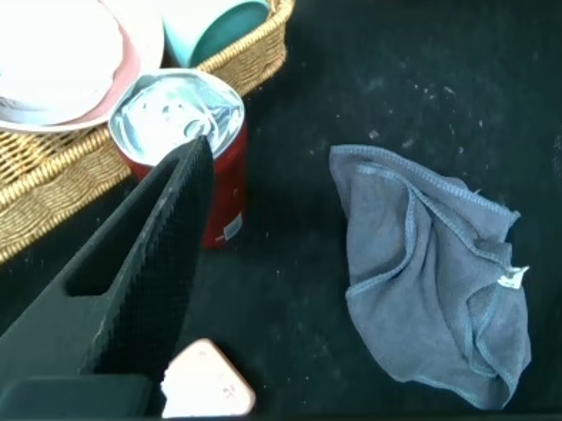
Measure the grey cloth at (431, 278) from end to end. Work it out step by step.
Actual span ≈ 15.3 cm
Edges: (422, 167), (441, 387)
Span in pixels = sqrt((441 - 422)^2 + (387 - 167)^2) = 221 px
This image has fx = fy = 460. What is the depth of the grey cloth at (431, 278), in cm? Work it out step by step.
Distance from the camera = focal length * actual span / span in pixels = 460 * 15.3 / 221 = 31.8 cm
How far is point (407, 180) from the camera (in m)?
0.339
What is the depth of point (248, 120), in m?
0.368
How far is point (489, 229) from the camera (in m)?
0.339
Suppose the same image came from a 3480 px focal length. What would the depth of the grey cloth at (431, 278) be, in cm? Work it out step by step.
Distance from the camera = focal length * actual span / span in pixels = 3480 * 15.3 / 221 = 240.9 cm
